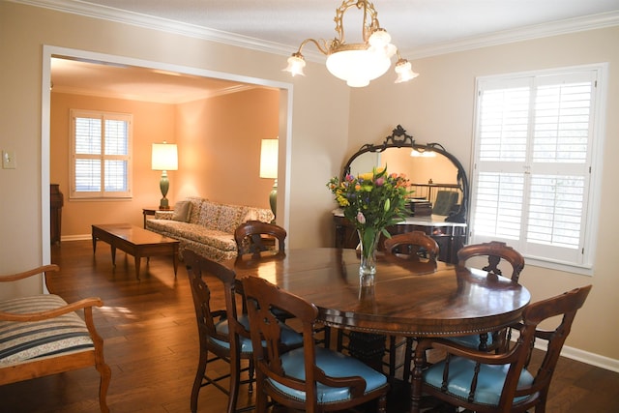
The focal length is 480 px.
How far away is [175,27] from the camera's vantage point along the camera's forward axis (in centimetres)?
412

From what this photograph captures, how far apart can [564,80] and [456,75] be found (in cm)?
97

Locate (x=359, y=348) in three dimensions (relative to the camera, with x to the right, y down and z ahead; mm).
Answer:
(289, 825, 2805)

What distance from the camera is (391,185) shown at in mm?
2531

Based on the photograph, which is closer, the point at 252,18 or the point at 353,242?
the point at 252,18

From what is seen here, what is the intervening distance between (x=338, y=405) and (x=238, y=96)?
606cm

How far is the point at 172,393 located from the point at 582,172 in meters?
3.31

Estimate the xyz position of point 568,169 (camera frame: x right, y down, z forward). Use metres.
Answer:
(2.01, -0.29, 3.75)

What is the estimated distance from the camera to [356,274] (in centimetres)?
272

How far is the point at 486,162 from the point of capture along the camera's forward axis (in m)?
4.27

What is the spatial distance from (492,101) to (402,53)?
1107 millimetres

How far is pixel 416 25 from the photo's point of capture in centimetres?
396

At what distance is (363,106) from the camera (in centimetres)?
528

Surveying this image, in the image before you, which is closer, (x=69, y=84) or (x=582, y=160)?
(x=582, y=160)

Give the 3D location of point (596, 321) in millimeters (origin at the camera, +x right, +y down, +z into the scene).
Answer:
(2173, 872, 3660)

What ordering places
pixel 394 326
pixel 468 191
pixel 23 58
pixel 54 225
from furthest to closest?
pixel 54 225, pixel 468 191, pixel 23 58, pixel 394 326

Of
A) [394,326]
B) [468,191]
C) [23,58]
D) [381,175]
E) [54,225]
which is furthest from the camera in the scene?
[54,225]

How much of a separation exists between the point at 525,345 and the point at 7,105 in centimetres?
363

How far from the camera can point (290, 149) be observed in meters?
4.98

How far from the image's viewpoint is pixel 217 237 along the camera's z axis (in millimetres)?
6215

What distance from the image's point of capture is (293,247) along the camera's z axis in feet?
16.9

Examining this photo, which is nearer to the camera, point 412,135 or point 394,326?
point 394,326

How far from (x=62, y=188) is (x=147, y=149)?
5.39 feet
